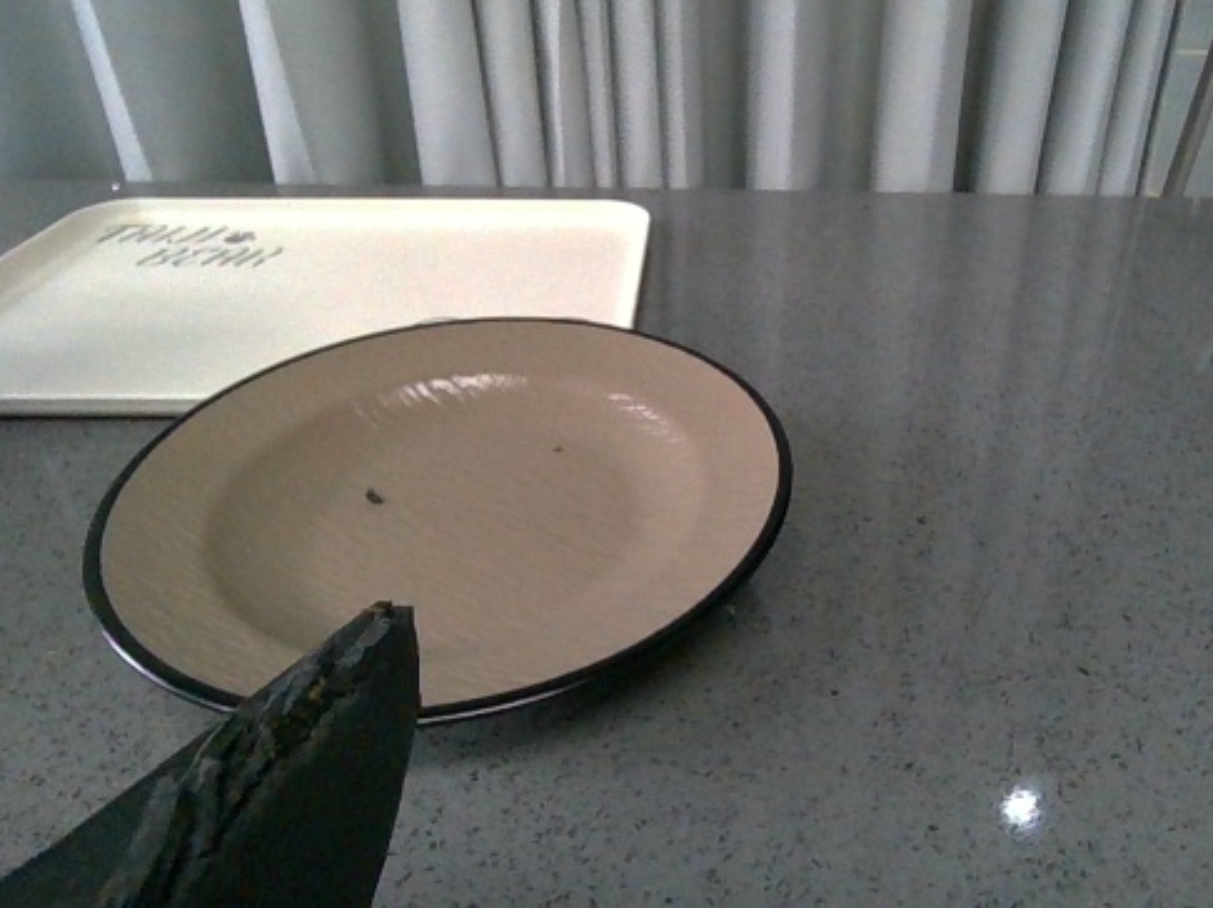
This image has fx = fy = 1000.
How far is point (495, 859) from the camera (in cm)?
25.8
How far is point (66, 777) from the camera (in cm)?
28.0
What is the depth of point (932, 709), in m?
0.303
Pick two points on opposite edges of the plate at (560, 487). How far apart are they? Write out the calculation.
Physical span ≈ 21.1 cm
Edge pixels: (89, 585), (789, 458)
Span in pixels = √((789 - 89)² + (585 - 458)²) = 711 px
